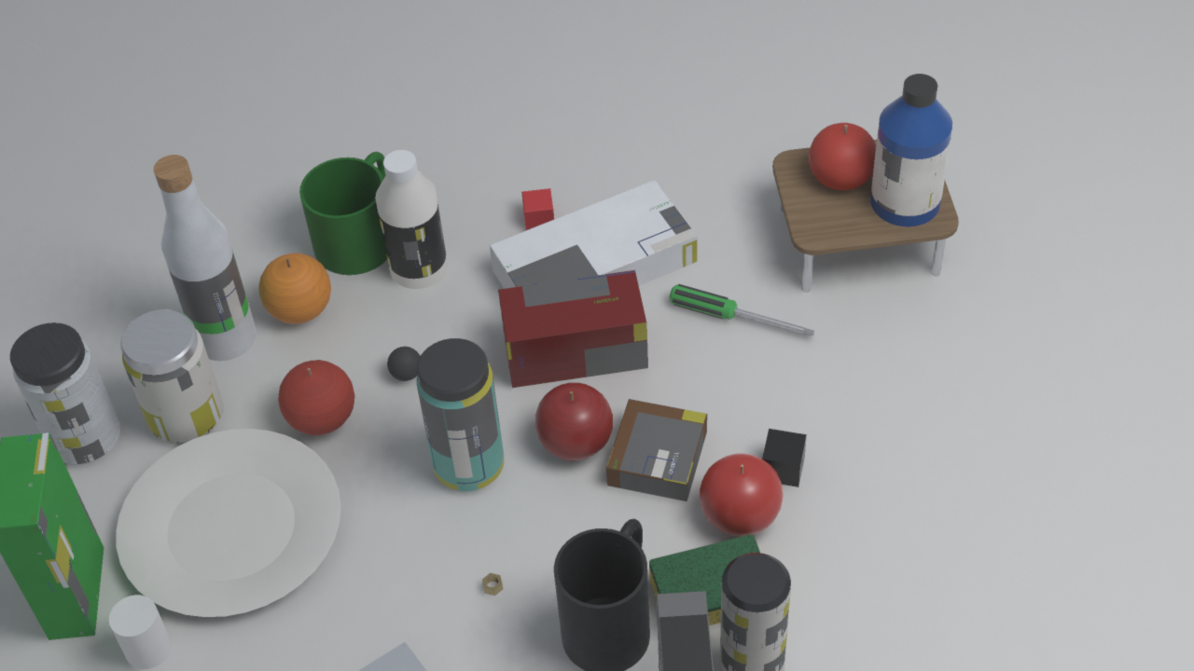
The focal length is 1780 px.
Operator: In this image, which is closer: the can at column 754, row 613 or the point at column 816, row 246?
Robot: It looks like the can at column 754, row 613 is nearer.
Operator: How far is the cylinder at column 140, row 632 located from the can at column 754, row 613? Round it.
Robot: Best guess: 0.5 metres.
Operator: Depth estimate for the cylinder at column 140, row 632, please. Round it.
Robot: About 1.4 metres from the camera.
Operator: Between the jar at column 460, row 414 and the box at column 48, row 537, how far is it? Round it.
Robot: About 0.3 metres, straight-line.
